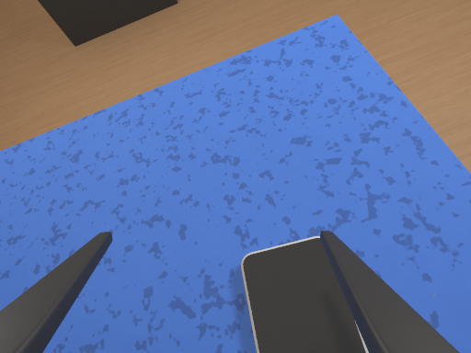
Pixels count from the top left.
[request] Advance the TCP 8 cm along its approach direction: would it remain short of the phone at (298,301)?
[reply] Nope.
[request] Advance the TCP 1 cm along its approach direction: would it remain short of the spot at pixel (290,336)?
[reply] Yep.
[request] Advance the TCP 3.3 cm along its approach direction: would it remain short of the spot at pixel (356,333)?
[reply] Nope.
[request] Advance the TCP 3.9 cm along its approach direction: would it remain short of the spot at pixel (161,298)?
[reply] Yep.
